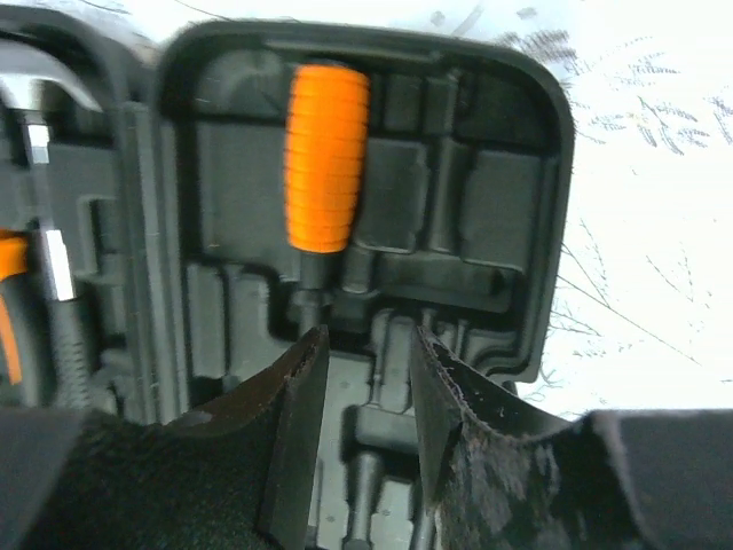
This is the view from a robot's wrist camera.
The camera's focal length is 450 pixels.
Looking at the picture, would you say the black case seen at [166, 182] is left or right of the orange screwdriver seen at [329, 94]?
left
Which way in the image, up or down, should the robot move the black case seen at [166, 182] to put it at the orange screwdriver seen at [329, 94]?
up
